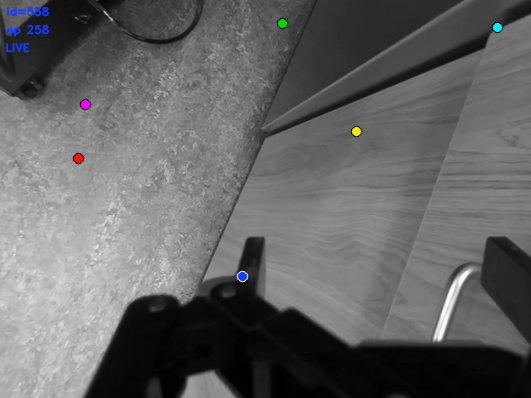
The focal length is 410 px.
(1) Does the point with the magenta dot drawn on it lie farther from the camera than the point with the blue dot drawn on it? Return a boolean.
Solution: true
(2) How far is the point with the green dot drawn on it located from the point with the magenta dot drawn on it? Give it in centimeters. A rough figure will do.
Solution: 47 cm
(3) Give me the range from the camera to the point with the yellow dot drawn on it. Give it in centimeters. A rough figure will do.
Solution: 45 cm
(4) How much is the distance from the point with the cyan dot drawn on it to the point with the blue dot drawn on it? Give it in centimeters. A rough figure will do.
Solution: 27 cm
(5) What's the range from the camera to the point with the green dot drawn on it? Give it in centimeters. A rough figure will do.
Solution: 95 cm
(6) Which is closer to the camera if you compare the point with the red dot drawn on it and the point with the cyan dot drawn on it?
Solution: the point with the cyan dot drawn on it
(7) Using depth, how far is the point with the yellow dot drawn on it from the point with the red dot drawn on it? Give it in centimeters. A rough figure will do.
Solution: 61 cm
